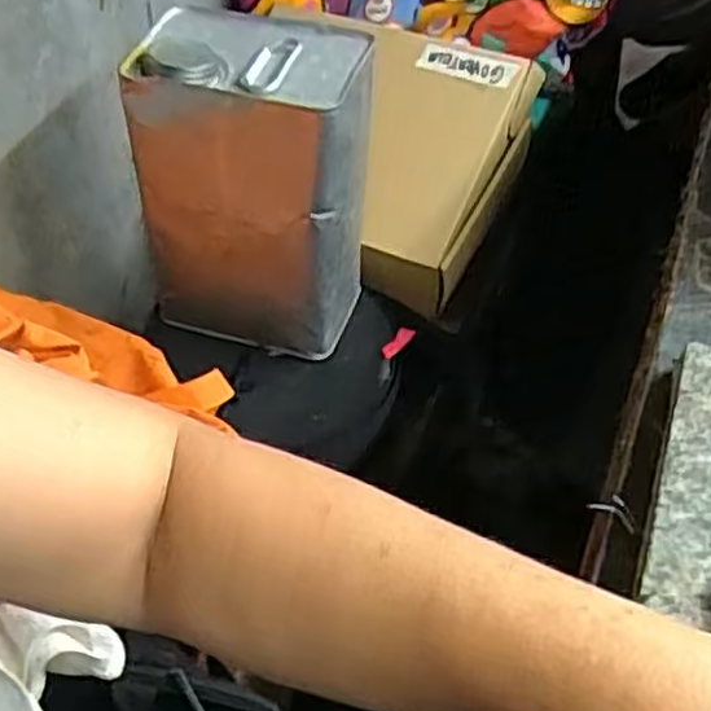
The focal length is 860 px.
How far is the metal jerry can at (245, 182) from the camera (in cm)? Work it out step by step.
Endpoints: (245, 14), (247, 344)
True size ≈ 25.6 cm
Apparent size = √((247 - 245)² + (344 - 14)²) = 330 px
Distance = focal length × true size / apparent size = 860 × 25.6 / 330 = 66.7 cm
